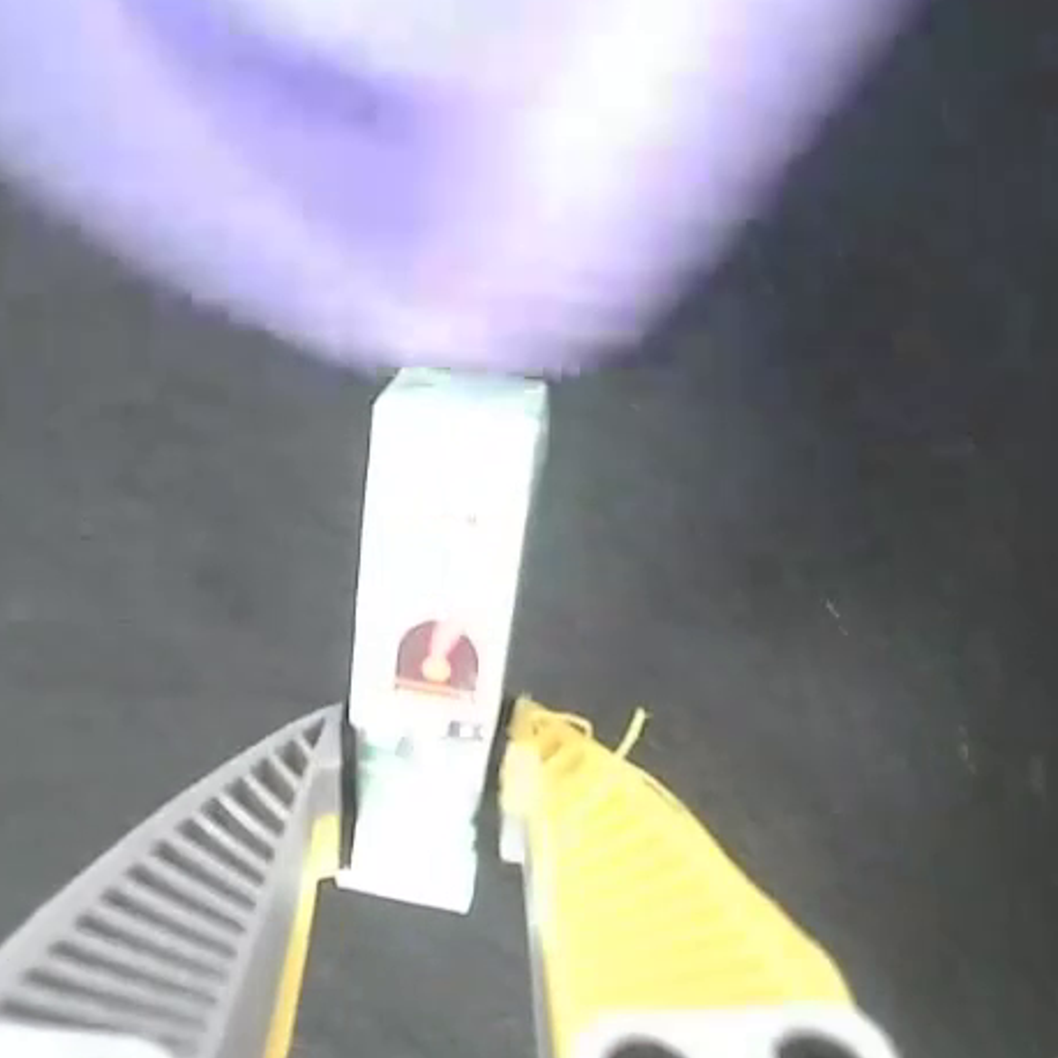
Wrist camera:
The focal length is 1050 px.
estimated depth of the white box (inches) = 5
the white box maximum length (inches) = 3
